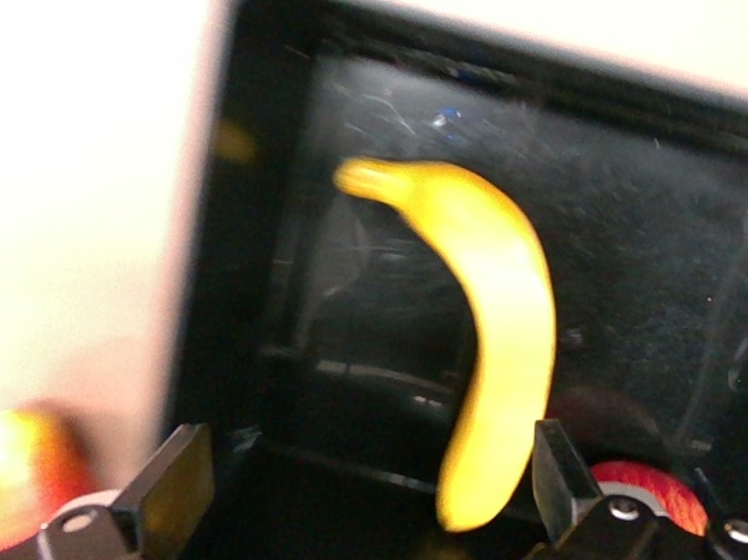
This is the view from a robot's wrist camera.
What vertical offset, in the gripper frame, lies between the yellow banana at (498, 334) and the gripper's approach axis? Report lengths in centimetres. Number only. Count down as positive.
-1.1
What distance lies between the apple at (678, 501) and the tips of the gripper? Report lengths in centimetres. Number only.
16.8
What is the depth gap between the gripper fingertips and the yellow banana at (498, 334), along the approach direction only? Report lengths in centimetres. Number only.
6.7
If I wanted my jaws lined up with the yellow banana at (498, 334), how far would I slide sideways? Report lengths in centimetres. Number only. Count right as positive.
+4.7
